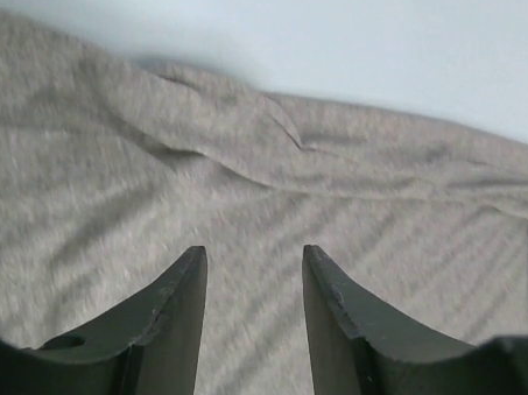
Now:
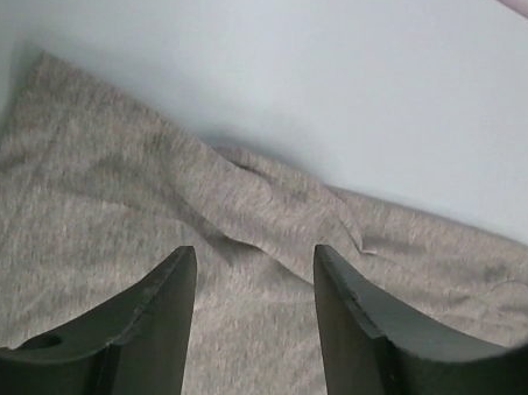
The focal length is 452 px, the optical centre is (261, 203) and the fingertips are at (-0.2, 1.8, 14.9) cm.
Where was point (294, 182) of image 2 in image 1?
[222, 87]
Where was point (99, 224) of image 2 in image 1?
[46, 153]
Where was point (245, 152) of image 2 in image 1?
[169, 64]
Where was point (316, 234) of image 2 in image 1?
[254, 136]
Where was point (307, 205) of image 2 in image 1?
[238, 108]
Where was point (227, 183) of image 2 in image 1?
[157, 96]
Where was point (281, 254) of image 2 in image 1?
[222, 156]
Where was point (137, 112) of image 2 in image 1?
[57, 40]
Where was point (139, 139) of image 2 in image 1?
[66, 68]
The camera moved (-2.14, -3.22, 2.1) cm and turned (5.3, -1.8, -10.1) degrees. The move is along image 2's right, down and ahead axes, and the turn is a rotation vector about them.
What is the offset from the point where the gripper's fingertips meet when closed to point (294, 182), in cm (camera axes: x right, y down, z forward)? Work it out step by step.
In image 1: (222, 87)
Lens distortion: small
Corrected for the turn = (222, 87) rotated by (-5.3, 1.8, 10.1) degrees = (254, 127)
Shift in y = 127 − 182 = -55 px
Pixels from centre = 127 − 203 = -76 px
Depth = (focal length × move down − pixels from centre × move ahead) / shift = (452 × (-3.22) − (-76) × 2.1) / (-55) = (-1455.44 − (-159.6)) / (-55) = -1295.84 / (-55) = 23.6 cm
Right of the camera = (x − centre x) × depth / focal length = (294 − 261) × 23.6 / 452 = 1.7 cm
Down from the camera = (y − centre y) × depth / focal length = (182 − 203) × 23.6 / 452 = -1.1 cm
From the fingertips = (right, down, depth) − fingertips = (1.7, -1.1, 23.6) − (-0.2, 1.8, 14.9) = (1.9, -2.9, 8.7) cm
Between the fingers? no
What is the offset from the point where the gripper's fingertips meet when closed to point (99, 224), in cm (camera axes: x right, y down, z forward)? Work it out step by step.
In image 1: (46, 153)
Lens distortion: small
Corrected for the turn = (46, 153) rotated by (-5.3, 1.8, 10.1) degrees = (73, 160)
Shift in y = 160 − 224 = -64 px
Pixels from centre = 160 − 203 = -43 px
Depth = (focal length × move down − pixels from centre × move ahead) / shift = (452 × (-3.22) − (-43) × 2.1) / (-64) = (-1455.44 − (-90.3)) / (-64) = -1365.14 / (-64) = 21.3 cm
Right of the camera = (x − centre x) × depth / focal length = (99 − 261) × 21.3 / 452 = -7.6 cm
Down from the camera = (y − centre y) × depth / focal length = (224 − 203) × 21.3 / 452 = 1.0 cm
From the fingertips = (right, down, depth) − fingertips = (-7.6, 1.0, 21.3) − (-0.2, 1.8, 14.9) = (-7.4, -0.8, 6.4) cm
Between the fingers? no
